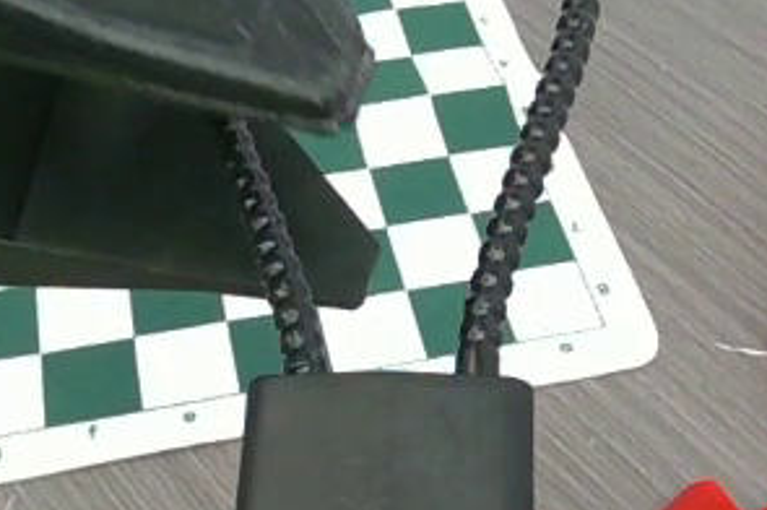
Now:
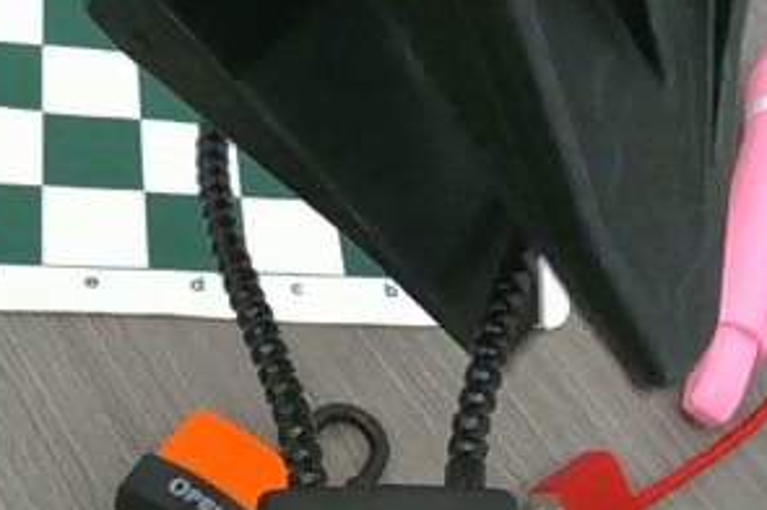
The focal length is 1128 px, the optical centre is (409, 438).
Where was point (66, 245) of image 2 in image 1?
[161, 387]
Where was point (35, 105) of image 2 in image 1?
hidden
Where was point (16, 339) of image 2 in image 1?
[129, 484]
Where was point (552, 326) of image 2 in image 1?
[641, 362]
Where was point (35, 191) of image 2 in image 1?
[128, 343]
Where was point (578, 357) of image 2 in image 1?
[674, 388]
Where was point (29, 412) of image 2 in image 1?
out of view
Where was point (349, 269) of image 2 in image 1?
[430, 351]
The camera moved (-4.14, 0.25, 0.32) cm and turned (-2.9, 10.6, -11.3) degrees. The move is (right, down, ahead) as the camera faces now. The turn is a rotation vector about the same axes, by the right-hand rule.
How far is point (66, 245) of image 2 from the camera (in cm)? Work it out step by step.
Same point in image 1: (161, 387)
Lens distortion: small
Corrected for the turn = (161, 387) rotated by (2.9, -10.6, 11.3) degrees = (-48, 253)
Shift in x = -48 - 66 = -114 px
Pixels from centre = -48 - 409 = -457 px
Depth = (focal length * move right - pixels from centre * move ahead) / shift = (1128 * (-4.14) - (-457) * 0.32) / (-114) = (-4669.92 - (-146.24)) / (-114) = -4523.68 / (-114) = 39.7 cm
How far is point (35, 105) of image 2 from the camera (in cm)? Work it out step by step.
Same point in image 1: hidden, so can't triangulate
Estimated depth: about 43.1 cm
